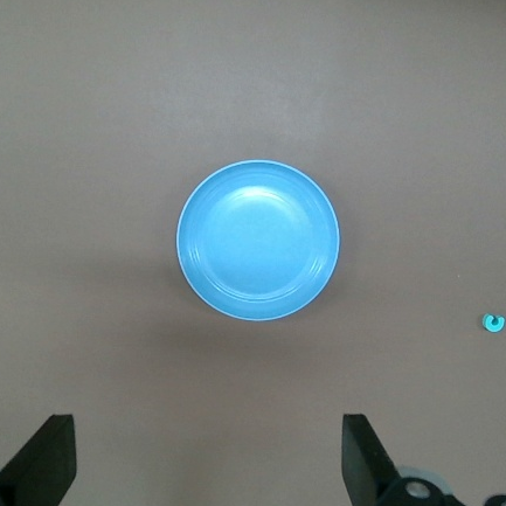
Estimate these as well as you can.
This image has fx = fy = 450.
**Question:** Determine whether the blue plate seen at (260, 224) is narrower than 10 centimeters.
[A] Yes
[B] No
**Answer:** B

